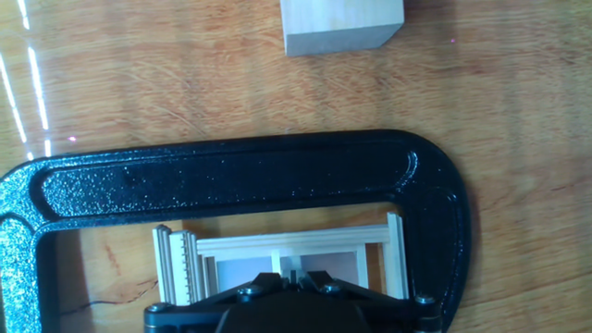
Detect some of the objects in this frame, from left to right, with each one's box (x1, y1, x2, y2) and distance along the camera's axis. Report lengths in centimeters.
black metal clamp: [0, 130, 471, 333], 24.9 cm
white miniature window frame: [154, 213, 409, 305], 25.4 cm

